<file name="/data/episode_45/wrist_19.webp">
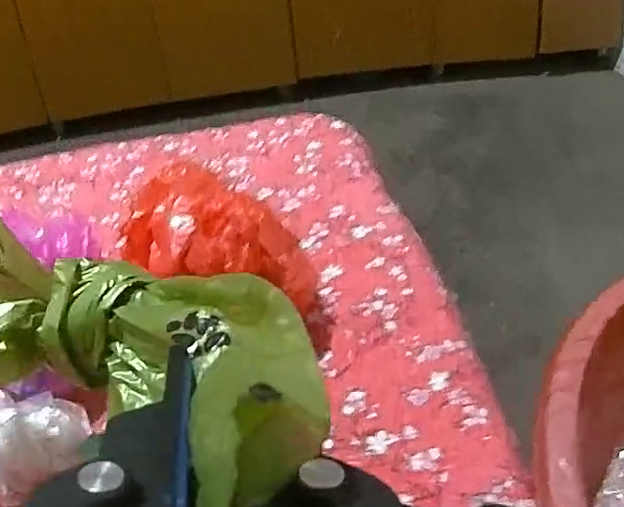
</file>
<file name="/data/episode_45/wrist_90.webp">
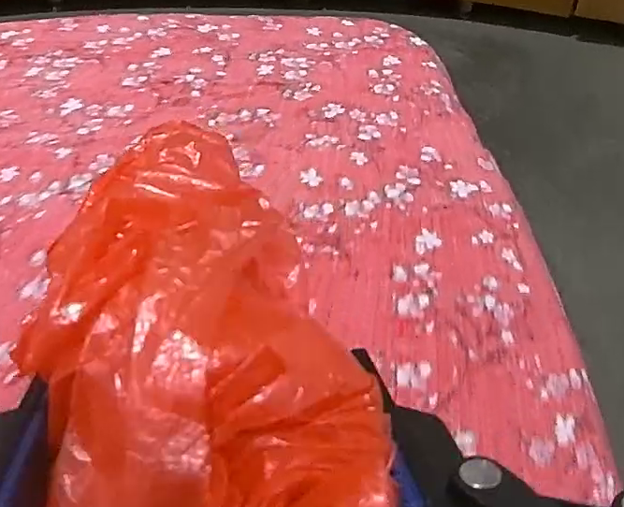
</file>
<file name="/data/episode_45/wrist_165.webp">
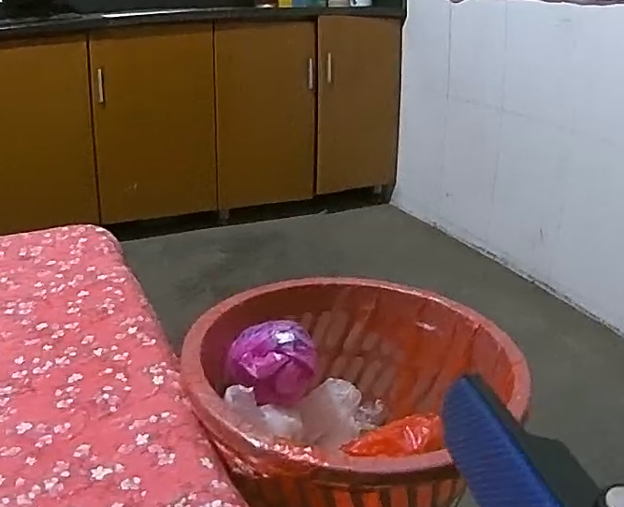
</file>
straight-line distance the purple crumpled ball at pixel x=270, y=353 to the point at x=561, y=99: 1.36 metres
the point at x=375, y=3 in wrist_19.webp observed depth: 1.51 metres
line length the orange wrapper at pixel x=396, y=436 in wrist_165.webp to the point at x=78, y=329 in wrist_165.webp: 0.28 metres
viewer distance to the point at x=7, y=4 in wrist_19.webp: 1.31 metres
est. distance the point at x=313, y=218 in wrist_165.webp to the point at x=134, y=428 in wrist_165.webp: 1.85 metres
